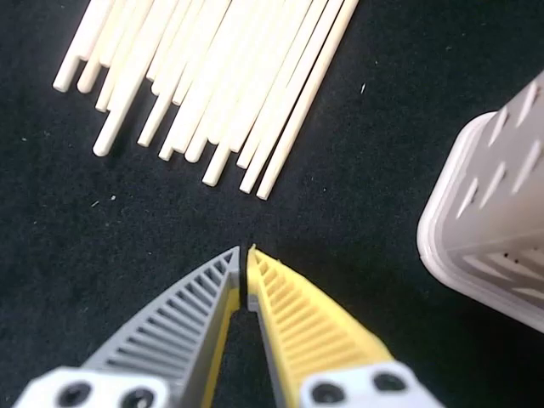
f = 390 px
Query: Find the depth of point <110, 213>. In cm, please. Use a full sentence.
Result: Measured from the camera, point <110, 213> is 15.8 cm away.
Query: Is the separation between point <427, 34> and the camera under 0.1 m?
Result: No.
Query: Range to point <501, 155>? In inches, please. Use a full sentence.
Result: Along the camera's viewing axis, point <501, 155> is 4.5 in out.
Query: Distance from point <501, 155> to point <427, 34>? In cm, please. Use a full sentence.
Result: As the crow flies, point <427, 34> to point <501, 155> is 7.8 cm.
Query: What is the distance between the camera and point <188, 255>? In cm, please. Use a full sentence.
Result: The range from the camera to point <188, 255> is 15.3 cm.
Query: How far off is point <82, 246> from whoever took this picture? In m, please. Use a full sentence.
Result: The distance from the camera to point <82, 246> is 0.156 m.
